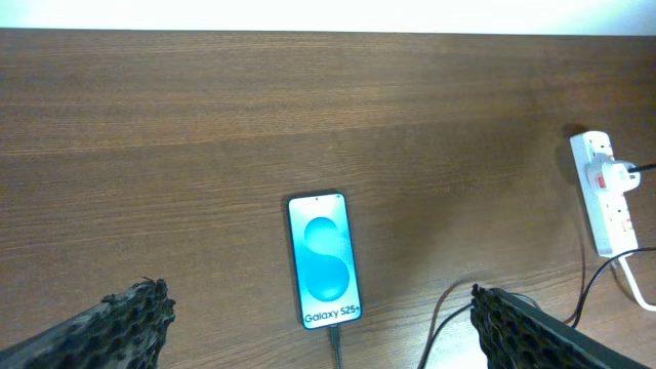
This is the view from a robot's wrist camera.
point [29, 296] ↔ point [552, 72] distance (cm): 81.1
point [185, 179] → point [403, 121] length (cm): 30.6
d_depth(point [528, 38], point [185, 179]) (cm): 19.4
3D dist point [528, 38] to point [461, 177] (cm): 30.8
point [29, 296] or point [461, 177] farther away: point [461, 177]
